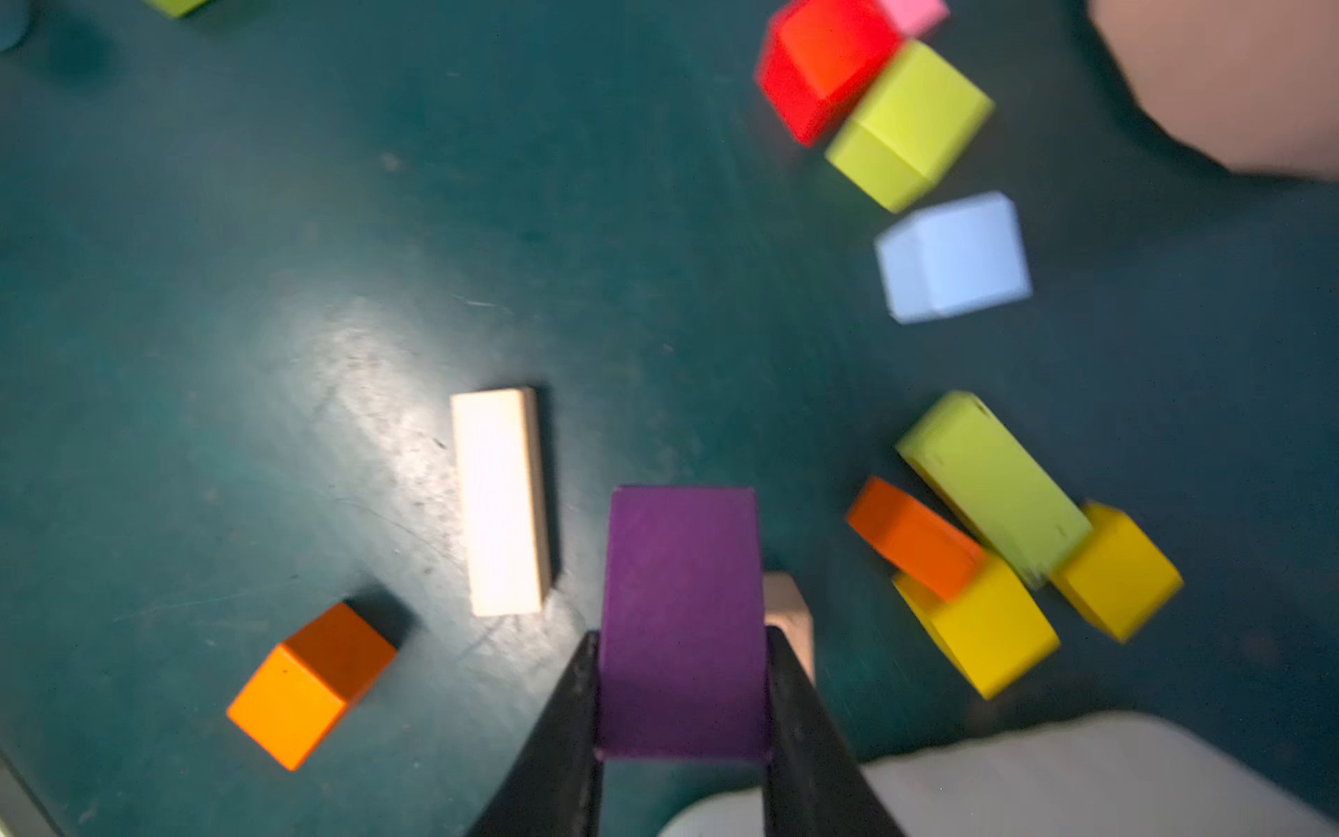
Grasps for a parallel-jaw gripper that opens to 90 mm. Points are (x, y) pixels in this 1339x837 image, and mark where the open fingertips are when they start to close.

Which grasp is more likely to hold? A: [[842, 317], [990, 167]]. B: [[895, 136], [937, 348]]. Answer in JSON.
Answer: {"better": "A", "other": "blocked"}

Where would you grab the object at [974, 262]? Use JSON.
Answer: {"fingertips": [[838, 278], [1019, 210]]}

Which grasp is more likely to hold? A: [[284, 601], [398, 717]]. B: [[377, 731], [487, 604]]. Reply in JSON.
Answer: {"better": "A", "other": "slips"}

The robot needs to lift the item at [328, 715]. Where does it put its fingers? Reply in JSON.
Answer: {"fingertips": [[283, 616], [390, 715]]}

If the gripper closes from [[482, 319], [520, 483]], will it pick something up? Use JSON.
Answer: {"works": false, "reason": "finger_hits_object"}

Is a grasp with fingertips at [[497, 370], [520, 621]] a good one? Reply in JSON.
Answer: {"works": true}

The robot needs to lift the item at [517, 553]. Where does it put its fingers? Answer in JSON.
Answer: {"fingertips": [[447, 503], [573, 491]]}

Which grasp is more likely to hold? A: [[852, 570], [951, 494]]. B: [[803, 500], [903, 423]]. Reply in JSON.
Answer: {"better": "A", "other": "slips"}

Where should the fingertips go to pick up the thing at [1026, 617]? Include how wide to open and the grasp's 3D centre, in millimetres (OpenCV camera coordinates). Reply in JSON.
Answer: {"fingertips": [[870, 607], [987, 514]], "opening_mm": 53, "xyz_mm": [94, 57, 172]}

